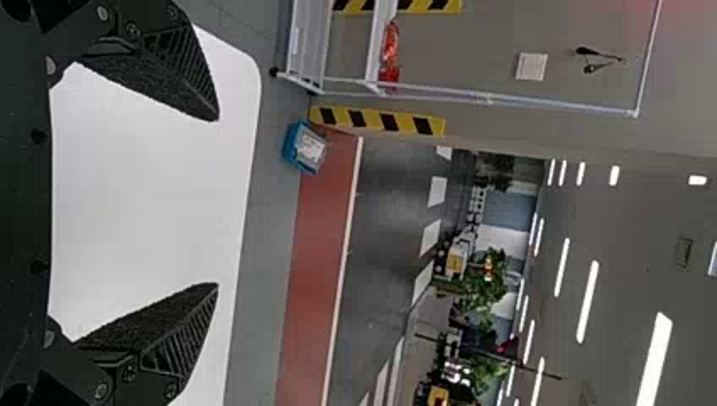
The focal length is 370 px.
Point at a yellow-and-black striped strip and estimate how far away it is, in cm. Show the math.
Pixel: (391, 122)
Endpoints: (310, 113), (443, 127)
Size in pixels = sqrt((443 - 310)^2 + (127 - 113)^2) = 134 px
Actual size: about 78.4 cm
Distance from the camera = focal length * actual size / size in pixels = 370 * 78.4 / 134 = 216.5 cm
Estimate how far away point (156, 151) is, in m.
0.35
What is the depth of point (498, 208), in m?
13.56
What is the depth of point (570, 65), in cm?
167.2
